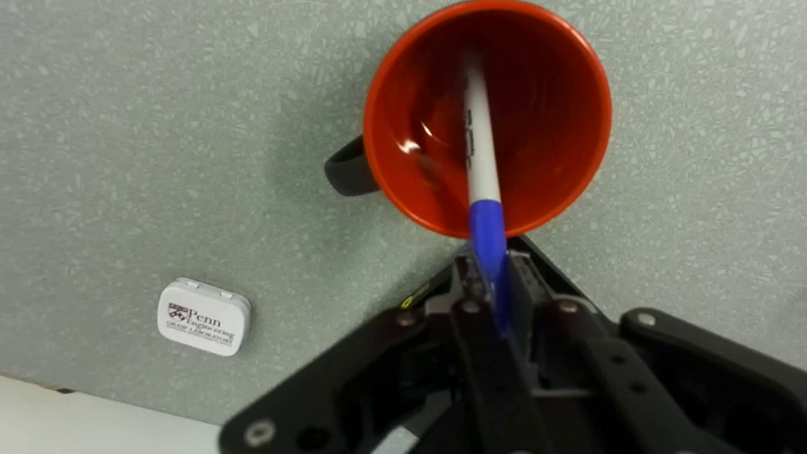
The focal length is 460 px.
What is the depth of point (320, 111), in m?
0.256
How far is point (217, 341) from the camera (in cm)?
32.3
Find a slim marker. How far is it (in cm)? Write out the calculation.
Location: (483, 151)
Edge pixels: (468, 196), (499, 193)
Size in pixels = √((499 − 468)² + (196 − 193)²) = 31 px
Physical size ≈ 1.2 cm
Depth = focal length × physical size / size in pixels = 460 × 1.2 / 31 = 17.8 cm
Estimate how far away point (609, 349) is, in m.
0.100
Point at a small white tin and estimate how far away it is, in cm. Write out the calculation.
Location: (205, 316)
Edge pixels: (158, 302), (248, 330)
Size in pixels = √((248 − 158)² + (330 − 302)²) = 94 px
Physical size ≈ 6.3 cm
Depth = focal length × physical size / size in pixels = 460 × 6.3 / 94 = 30.8 cm
